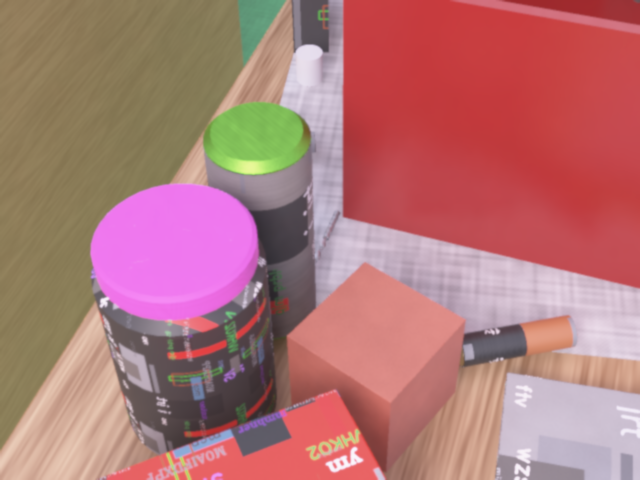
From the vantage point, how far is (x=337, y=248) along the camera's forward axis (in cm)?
59.7

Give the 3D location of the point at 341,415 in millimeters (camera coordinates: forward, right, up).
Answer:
(422, 9, -77)

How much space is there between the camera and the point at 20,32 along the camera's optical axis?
1.041m

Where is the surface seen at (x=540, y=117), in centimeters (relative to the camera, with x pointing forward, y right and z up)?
(51.0, 11.6, 6.5)

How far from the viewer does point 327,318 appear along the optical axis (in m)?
0.479

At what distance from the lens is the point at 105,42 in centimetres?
122.6

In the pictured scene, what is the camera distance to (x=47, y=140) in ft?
3.750

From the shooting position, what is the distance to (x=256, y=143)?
0.462 meters

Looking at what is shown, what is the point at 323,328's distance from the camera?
0.475 m

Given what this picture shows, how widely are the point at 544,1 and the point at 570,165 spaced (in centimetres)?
29.9

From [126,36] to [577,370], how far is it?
0.911 metres

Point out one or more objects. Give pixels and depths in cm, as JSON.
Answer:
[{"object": "battery", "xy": [518, 340], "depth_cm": 52.5}, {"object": "cap", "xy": [309, 65], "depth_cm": 69.7}]

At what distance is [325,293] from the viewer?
0.572 meters

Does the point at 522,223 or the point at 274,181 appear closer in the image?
the point at 274,181

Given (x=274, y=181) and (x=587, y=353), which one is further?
(x=587, y=353)

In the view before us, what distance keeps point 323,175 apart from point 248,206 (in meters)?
0.181

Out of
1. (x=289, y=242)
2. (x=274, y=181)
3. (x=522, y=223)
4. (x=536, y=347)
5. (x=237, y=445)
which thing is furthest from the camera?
(x=522, y=223)

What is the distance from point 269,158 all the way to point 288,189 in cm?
2.1
